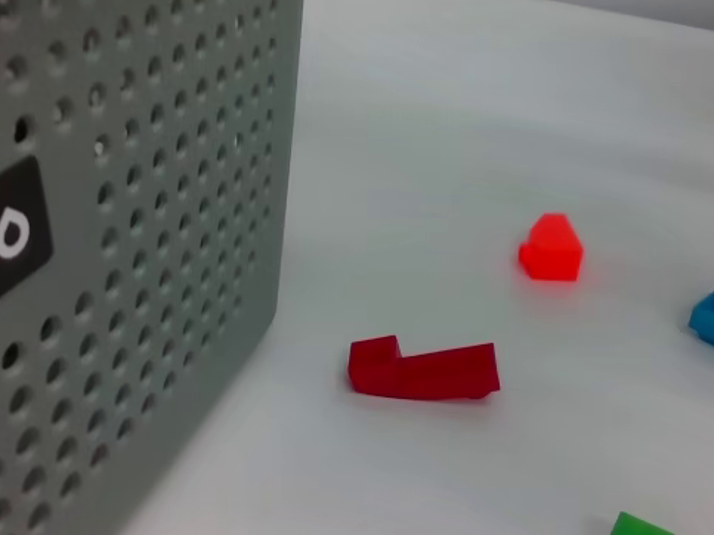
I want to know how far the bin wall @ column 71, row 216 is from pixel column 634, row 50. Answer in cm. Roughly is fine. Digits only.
58

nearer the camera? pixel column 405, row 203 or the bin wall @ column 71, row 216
bin wall @ column 71, row 216

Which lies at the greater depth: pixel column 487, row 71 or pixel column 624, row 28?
pixel column 624, row 28

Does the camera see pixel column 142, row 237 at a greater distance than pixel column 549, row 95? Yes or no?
no

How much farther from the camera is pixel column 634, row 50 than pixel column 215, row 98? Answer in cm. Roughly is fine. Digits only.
45

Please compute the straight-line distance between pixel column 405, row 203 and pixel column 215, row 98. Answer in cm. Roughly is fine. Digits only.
21

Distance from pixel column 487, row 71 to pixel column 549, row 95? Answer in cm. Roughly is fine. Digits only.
5

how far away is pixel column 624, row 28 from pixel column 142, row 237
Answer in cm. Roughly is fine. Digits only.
61

